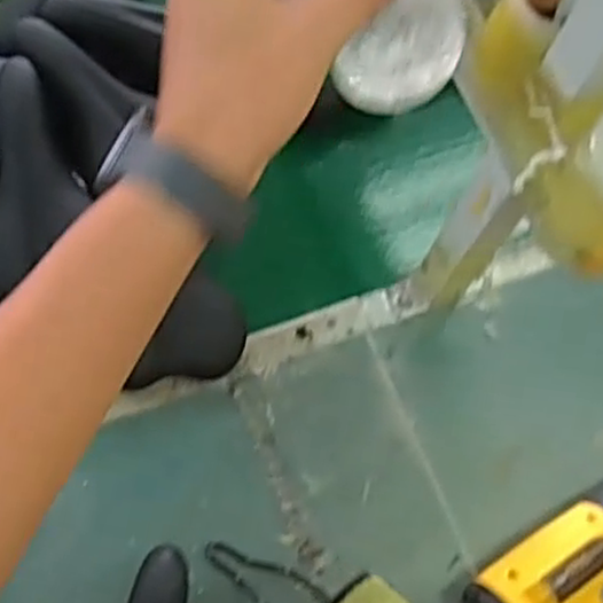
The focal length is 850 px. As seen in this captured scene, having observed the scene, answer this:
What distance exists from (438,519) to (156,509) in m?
0.28

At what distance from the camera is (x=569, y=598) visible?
0.81m

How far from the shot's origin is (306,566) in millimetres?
836

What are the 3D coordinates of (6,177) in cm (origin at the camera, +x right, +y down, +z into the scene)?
(-31.7, -13.3, 89.1)

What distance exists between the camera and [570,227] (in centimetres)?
68.8

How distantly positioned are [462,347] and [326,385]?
163 millimetres

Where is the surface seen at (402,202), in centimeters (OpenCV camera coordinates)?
(13.3, -13.2, 123.1)

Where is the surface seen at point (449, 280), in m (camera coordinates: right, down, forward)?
(0.143, -0.018, 0.888)

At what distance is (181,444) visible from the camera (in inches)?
33.99

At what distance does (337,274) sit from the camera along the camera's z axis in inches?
50.76

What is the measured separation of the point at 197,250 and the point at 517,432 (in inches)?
25.48

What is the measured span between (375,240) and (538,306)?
348 mm

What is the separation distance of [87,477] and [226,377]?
181 mm

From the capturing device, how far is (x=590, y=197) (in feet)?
2.13

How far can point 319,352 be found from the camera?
3.041ft

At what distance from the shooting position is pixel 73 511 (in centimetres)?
82.6

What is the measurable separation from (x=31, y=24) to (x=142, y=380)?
41.9 centimetres

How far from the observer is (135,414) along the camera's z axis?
862 millimetres
